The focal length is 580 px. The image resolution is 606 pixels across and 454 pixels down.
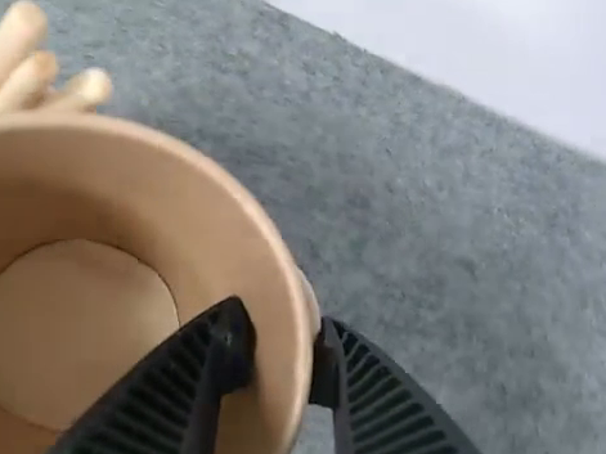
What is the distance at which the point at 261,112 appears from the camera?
0.300 meters

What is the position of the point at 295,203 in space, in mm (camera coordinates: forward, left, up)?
(284, 4, 11)

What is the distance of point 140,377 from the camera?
0.102 m

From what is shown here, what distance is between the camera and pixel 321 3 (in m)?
0.310

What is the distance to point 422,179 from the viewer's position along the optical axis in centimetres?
30.0

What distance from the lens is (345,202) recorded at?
288mm

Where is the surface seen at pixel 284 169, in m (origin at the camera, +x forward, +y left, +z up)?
(0.289, 0.009, 0.029)

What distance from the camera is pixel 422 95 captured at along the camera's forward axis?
1.033 ft

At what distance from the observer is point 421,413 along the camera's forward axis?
10.0 cm

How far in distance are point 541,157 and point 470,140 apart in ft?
0.131

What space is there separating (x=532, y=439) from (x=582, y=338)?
56 mm

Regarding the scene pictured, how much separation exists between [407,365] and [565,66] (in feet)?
0.535

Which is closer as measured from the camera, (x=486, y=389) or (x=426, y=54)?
(x=486, y=389)

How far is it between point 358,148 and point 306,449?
14.6 centimetres

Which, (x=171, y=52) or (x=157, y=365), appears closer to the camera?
(x=157, y=365)

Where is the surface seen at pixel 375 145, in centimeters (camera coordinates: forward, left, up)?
(30.1, -3.7, 4.2)

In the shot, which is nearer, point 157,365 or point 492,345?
point 157,365

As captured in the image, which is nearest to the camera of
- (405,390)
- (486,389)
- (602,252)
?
(405,390)

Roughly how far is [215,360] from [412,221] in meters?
0.193

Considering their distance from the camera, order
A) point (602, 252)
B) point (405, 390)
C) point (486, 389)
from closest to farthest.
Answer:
point (405, 390) → point (486, 389) → point (602, 252)

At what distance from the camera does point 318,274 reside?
275 mm

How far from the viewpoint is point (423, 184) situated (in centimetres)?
29.9

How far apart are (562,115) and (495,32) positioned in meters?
0.063
